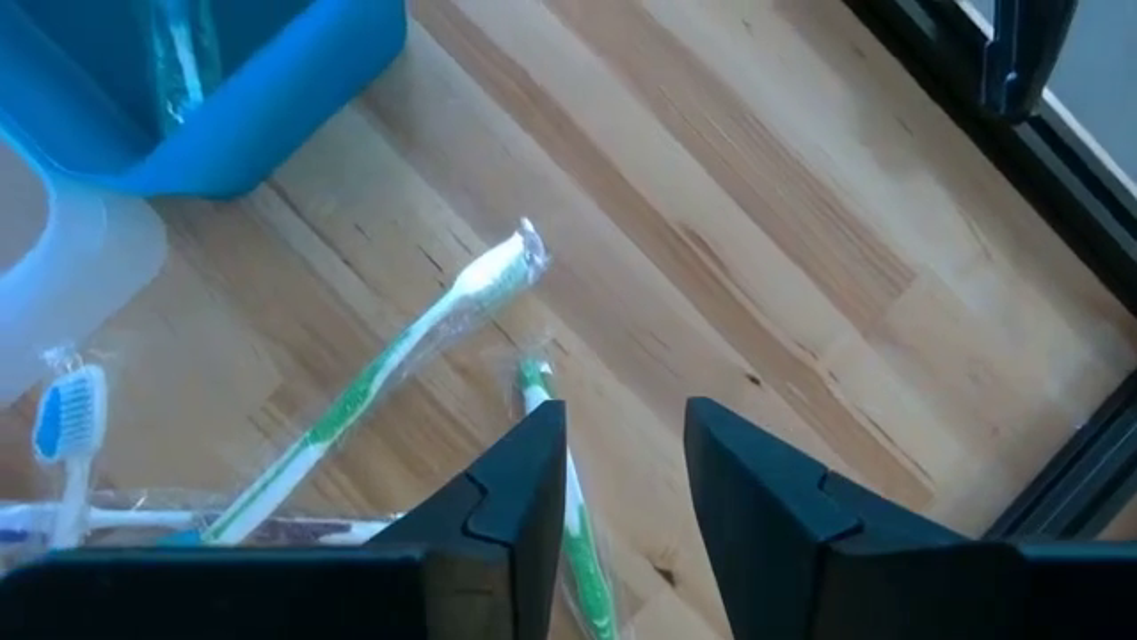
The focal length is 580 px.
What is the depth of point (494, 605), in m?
0.050
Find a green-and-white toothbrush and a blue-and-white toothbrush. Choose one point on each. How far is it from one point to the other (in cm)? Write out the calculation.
Green-and-white toothbrush: pixel (507, 269), depth ≈ 23.4 cm
Blue-and-white toothbrush: pixel (68, 432), depth ≈ 22.1 cm
Gap in the image plane ≈ 18.1 cm
Depth gap = 23.4 - 22.1 = 1.3 cm
Straight-line distance = √(gap in the image plane² + depth gap²) = √(18.1² + 1.3²) = 18.1 cm
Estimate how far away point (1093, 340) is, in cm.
25.2
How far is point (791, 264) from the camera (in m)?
0.245
